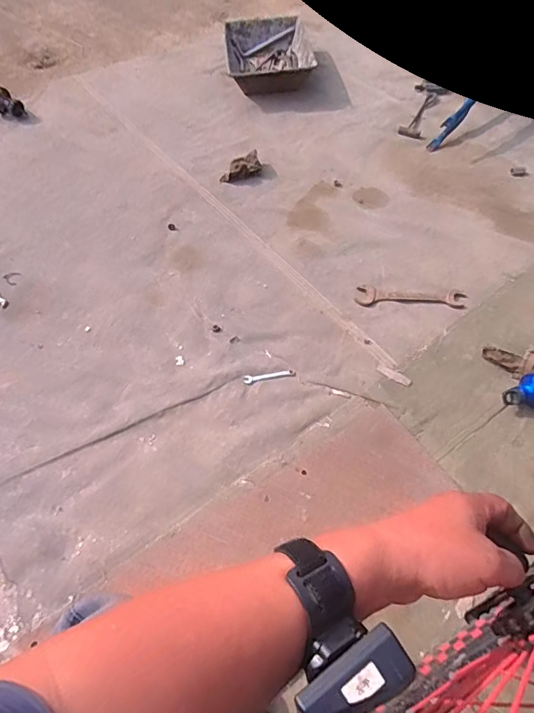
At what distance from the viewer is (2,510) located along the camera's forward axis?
2.681 feet

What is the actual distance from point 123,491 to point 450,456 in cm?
61.8

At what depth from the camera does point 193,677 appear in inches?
9.23

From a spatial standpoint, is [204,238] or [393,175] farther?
[393,175]

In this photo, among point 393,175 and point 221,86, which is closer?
point 393,175

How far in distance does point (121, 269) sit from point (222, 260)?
25.7 centimetres

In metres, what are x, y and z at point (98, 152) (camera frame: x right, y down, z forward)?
(-0.529, -0.638, 1.409)

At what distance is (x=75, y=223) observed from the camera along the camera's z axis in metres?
1.23

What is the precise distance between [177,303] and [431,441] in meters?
0.65

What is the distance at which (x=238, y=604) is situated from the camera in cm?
26.1

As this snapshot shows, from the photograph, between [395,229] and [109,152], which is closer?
[395,229]

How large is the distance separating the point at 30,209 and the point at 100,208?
0.634 feet

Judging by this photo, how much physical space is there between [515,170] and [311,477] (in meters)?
1.12

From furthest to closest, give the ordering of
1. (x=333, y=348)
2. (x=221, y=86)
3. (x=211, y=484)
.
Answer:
(x=221, y=86) → (x=333, y=348) → (x=211, y=484)

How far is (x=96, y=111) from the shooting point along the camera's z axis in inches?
60.28

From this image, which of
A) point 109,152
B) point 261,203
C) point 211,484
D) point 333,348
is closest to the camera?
point 211,484

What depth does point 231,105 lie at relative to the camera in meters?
1.55

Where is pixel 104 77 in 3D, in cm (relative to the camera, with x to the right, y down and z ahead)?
(-59.8, -102.5, 165.1)

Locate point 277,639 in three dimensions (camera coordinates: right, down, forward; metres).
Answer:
(0.006, 0.162, 0.258)

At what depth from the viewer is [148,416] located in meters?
0.92

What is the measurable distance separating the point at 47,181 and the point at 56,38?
906 millimetres

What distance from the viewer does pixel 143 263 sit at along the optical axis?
3.770 feet

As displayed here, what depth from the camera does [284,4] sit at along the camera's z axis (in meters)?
1.99
